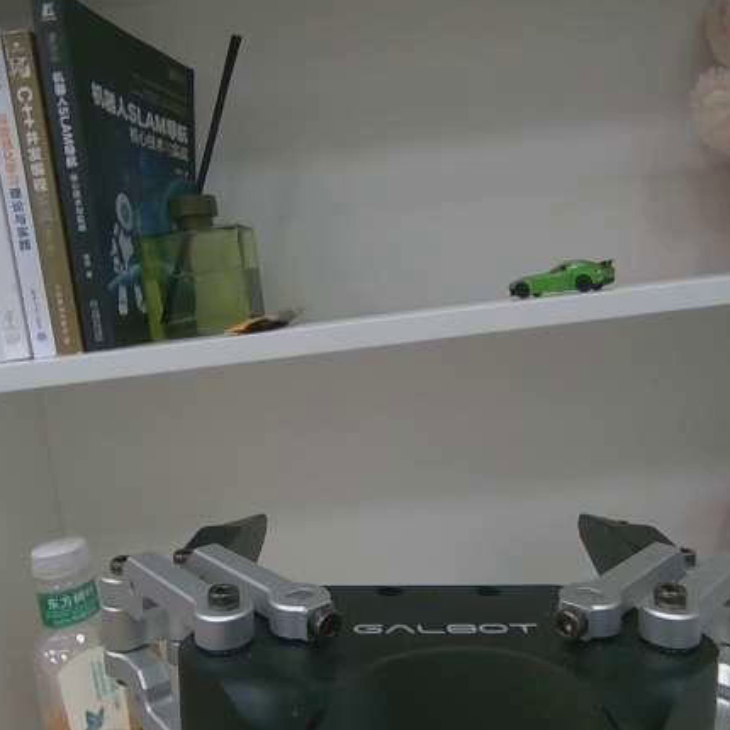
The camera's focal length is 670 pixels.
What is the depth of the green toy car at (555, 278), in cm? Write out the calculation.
Physical size ≈ 8.2 cm
Edge pixels: (509, 283), (615, 272)
Size in the image = √((615 - 509)² + (283 - 272)²) = 107 px
Depth = focal length · physical size / size in the image = 670 · 8.2 / 107 = 51.3 cm
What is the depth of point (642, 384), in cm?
70.1
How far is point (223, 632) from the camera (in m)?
0.127
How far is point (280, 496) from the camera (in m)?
0.705
